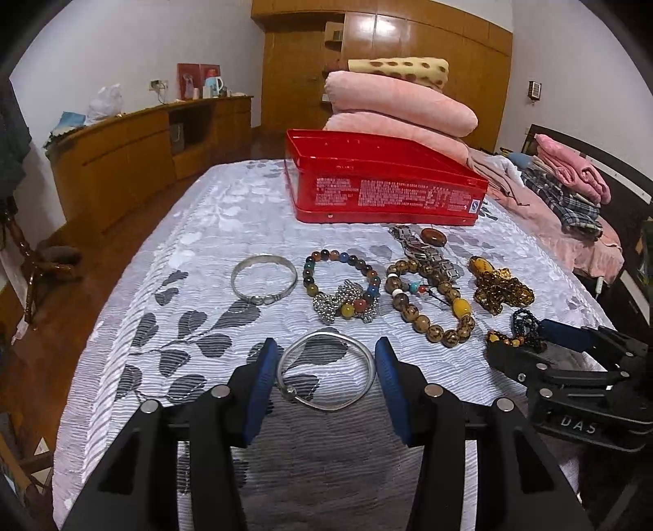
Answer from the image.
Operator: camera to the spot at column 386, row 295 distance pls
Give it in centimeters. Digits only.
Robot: 18.0
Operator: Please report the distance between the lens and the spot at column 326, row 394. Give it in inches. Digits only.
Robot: 4.7
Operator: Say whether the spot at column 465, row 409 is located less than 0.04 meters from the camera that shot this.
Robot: No
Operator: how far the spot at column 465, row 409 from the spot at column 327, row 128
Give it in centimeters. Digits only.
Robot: 109.3
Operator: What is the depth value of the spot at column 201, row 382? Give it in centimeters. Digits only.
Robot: 11.3
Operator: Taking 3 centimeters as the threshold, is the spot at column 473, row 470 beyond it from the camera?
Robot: Yes
